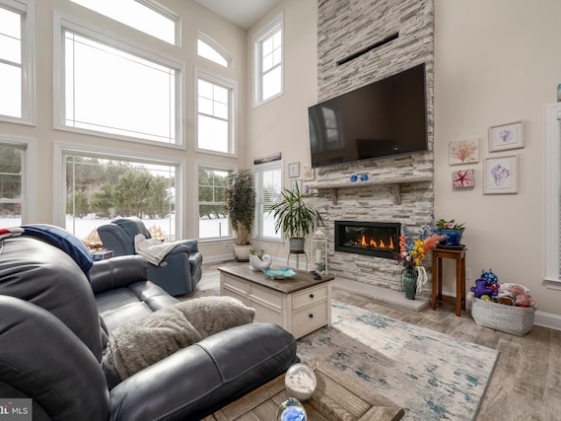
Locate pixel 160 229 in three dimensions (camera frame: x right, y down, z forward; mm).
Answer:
(-2254, 353, 4865)

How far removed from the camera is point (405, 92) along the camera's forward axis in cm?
324

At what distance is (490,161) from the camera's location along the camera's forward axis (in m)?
2.81

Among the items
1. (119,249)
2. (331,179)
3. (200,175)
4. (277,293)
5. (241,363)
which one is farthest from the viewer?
(200,175)

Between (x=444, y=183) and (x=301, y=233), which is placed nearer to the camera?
(x=444, y=183)

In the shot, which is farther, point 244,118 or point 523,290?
point 244,118

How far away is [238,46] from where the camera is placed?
5851mm

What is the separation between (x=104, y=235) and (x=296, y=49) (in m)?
4.49

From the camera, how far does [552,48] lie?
2474 millimetres

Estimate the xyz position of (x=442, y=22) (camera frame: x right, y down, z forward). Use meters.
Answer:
(1.95, -2.27, 3.16)

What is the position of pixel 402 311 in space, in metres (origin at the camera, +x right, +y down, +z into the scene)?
(1.35, 1.11, 2.89)

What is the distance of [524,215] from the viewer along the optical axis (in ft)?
8.64

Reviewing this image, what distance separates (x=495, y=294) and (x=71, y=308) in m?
3.25

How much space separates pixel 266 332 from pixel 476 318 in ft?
8.50

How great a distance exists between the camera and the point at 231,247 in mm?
5755

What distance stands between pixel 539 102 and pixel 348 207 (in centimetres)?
235

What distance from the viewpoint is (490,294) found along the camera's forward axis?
2.54 m

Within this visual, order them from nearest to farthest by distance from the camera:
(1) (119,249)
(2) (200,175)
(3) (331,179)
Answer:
1. (1) (119,249)
2. (3) (331,179)
3. (2) (200,175)

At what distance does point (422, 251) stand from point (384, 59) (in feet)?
8.64

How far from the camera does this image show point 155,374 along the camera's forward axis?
727mm

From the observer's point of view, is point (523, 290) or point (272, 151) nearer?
point (523, 290)

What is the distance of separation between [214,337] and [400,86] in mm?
3553

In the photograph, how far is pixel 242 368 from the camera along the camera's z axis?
814mm
